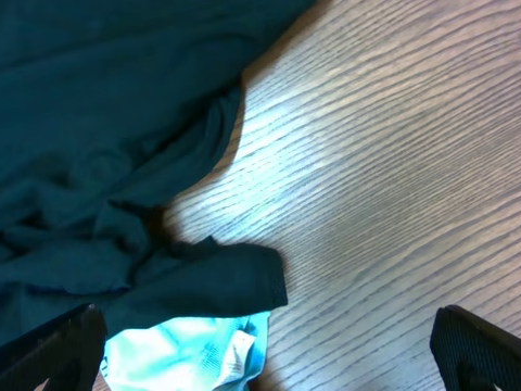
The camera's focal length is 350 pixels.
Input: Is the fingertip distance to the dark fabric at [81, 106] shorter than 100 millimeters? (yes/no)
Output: no
